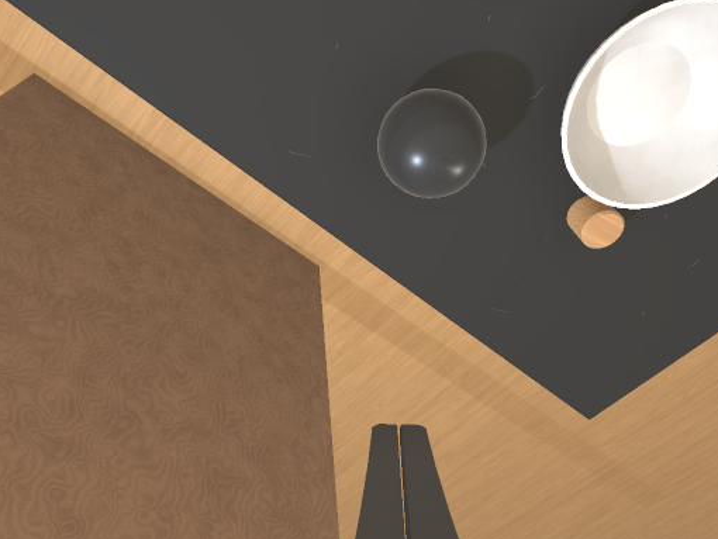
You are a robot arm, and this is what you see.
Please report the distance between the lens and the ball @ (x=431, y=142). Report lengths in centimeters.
25.9 cm

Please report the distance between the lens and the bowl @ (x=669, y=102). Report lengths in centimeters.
31.3 cm

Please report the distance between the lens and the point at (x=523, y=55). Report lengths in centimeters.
29.3 cm

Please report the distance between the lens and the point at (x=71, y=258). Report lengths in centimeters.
64.1 cm

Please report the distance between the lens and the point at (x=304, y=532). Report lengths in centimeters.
62.0 cm

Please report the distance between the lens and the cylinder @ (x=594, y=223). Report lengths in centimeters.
33.2 cm

